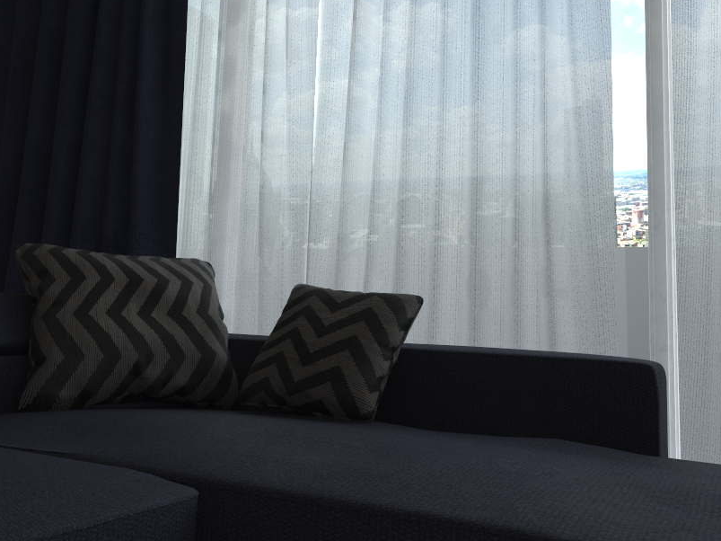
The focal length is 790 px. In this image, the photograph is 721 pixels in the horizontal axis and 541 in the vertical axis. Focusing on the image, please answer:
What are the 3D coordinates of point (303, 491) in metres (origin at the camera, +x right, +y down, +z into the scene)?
(-0.09, 0.34, 1.26)

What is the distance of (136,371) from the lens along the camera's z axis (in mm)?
2055

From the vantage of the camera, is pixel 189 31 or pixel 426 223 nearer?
pixel 426 223

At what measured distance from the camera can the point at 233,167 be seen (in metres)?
3.22

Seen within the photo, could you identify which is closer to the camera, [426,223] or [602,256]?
[602,256]

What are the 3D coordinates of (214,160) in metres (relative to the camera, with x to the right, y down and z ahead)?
(-0.59, -0.45, 3.18)

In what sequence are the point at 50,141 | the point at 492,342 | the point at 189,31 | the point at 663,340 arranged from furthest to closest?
1. the point at 50,141
2. the point at 189,31
3. the point at 492,342
4. the point at 663,340

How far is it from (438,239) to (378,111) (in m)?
0.54

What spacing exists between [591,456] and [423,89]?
1.61 metres

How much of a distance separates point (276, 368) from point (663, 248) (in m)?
1.30

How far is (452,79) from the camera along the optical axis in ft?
9.20

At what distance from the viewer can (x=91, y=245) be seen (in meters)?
3.41

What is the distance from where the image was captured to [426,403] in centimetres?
206

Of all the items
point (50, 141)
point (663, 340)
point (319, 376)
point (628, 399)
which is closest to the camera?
point (628, 399)

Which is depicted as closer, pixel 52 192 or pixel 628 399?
pixel 628 399

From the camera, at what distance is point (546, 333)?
2.58 metres

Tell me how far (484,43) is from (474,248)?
2.35 feet

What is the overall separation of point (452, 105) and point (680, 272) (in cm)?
96

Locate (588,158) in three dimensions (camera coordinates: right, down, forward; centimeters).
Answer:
(74, -36, 256)

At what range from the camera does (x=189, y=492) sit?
1272mm

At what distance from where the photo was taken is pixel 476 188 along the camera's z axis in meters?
2.68

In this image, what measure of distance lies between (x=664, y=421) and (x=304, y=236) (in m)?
1.52

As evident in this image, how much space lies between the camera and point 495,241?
2.70 metres
